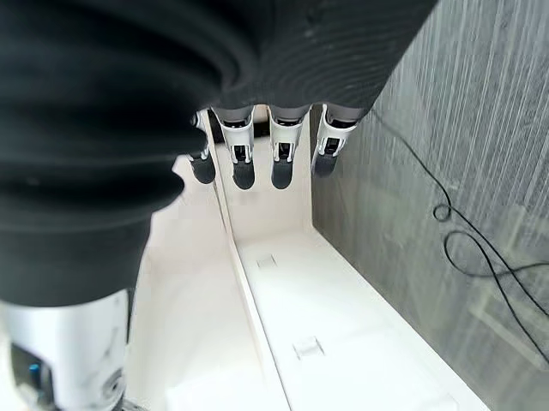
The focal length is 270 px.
Of the spot at 158,174 and the spot at 341,292, the more remote from the camera is the spot at 341,292.
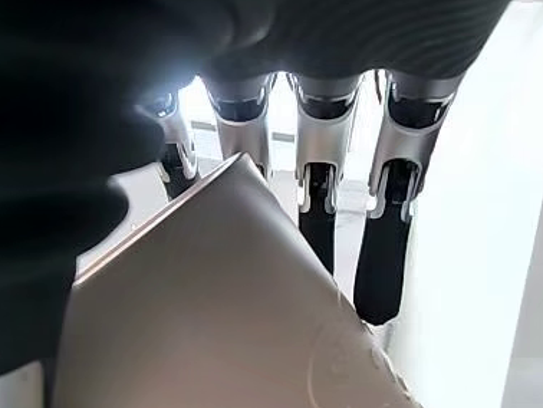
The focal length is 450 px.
Of the spot at 92,184 and the spot at 242,127, the more remote from the camera is the spot at 242,127.
